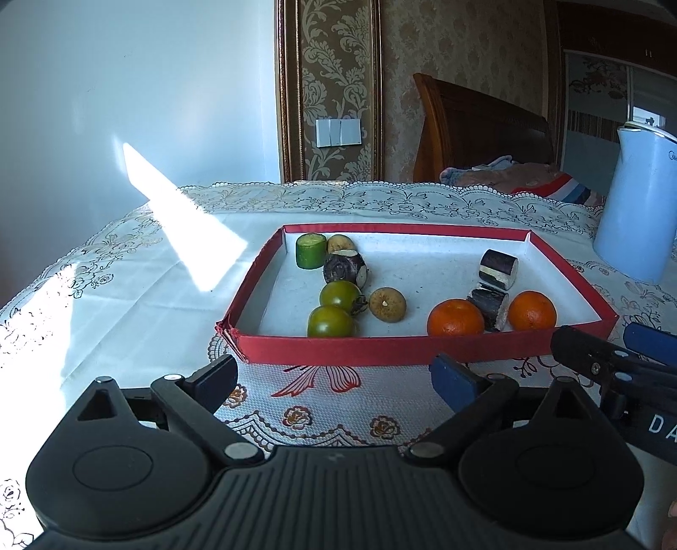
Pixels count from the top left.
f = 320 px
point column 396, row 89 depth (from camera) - 41.4 inches
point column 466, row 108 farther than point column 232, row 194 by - 23.5 inches
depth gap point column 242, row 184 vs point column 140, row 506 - 24.9 inches
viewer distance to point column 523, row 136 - 64.7 inches
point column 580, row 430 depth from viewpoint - 2.1 inches
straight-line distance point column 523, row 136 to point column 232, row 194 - 76.2 inches
